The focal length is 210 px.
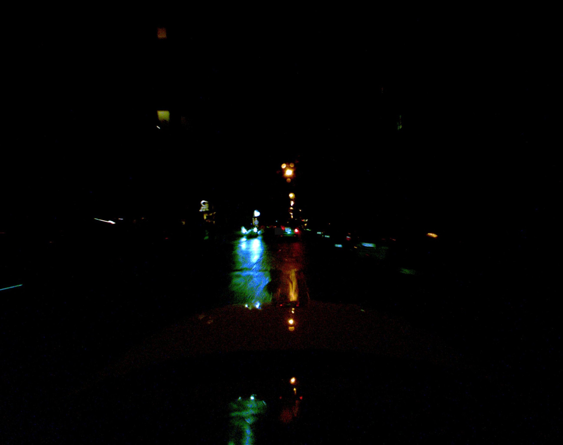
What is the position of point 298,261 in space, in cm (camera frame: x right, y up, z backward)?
(54, -166, -876)

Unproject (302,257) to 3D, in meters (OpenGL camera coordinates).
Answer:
(0.76, -1.63, -9.56)

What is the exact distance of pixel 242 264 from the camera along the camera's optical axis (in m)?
8.19

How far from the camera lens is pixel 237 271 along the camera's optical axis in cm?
723

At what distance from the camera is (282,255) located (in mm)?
10417

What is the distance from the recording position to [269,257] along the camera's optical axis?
31.7 feet

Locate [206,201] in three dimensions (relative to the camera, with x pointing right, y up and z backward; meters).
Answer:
(-6.90, 1.73, -18.43)

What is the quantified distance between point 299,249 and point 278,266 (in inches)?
195

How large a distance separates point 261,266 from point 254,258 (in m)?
1.63

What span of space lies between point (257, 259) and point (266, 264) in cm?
108

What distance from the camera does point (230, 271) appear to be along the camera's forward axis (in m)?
7.10

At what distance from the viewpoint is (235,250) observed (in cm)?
1196

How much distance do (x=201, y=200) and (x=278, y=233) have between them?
7458mm

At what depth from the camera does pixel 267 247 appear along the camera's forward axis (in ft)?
44.3

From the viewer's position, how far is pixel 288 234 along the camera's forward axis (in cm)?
1903

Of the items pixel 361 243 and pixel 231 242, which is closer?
pixel 361 243

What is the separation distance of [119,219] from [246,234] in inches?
492

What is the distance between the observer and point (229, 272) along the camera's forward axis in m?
7.18

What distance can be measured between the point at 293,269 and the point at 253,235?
736 inches
